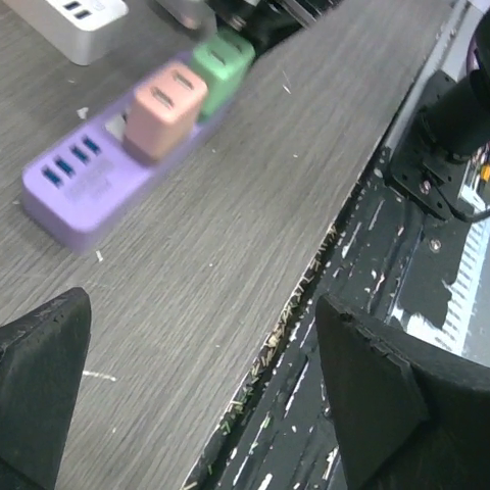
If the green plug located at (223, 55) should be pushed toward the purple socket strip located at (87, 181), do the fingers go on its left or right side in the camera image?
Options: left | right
right
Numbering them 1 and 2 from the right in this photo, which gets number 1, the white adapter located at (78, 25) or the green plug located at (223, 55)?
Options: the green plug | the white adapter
the green plug
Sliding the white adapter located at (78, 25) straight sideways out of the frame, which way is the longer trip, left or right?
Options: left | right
right
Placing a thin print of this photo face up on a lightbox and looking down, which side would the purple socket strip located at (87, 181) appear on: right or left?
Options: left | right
left
